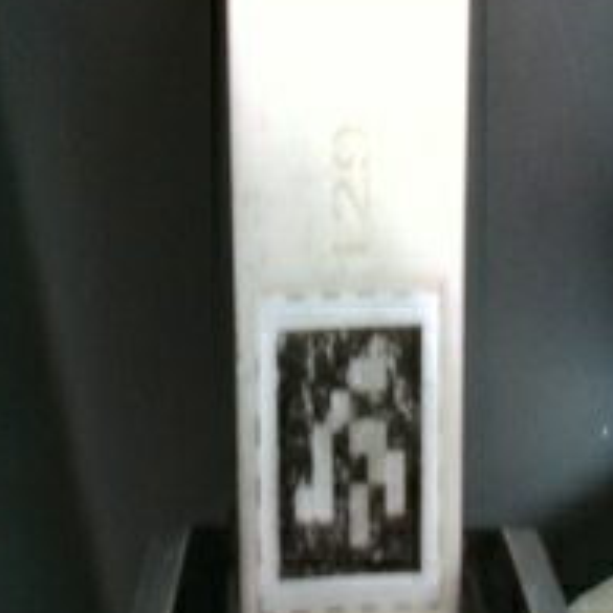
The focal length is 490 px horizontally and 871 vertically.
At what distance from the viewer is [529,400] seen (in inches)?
5.24

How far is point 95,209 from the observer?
0.387 ft

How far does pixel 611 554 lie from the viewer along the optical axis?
13.9 centimetres

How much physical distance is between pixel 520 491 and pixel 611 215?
0.158 ft

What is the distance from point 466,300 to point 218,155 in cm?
6.7

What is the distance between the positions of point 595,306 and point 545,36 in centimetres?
4.3

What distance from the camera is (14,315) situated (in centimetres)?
11.9

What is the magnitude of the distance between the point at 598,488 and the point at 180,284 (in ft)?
0.386

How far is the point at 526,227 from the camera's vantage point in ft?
0.423

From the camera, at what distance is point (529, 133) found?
127mm

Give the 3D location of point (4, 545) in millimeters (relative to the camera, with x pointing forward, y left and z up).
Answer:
(123, 73, -33)

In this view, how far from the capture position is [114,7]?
115 mm

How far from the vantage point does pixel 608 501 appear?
138mm

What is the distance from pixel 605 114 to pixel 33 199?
142 millimetres

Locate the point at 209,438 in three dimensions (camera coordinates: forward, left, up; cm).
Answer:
(12.6, 2.5, -1.9)

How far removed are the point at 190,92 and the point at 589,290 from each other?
10.7 cm

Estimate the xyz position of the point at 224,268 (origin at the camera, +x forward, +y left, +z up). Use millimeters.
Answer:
(123, 20, 5)

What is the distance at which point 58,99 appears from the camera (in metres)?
0.115
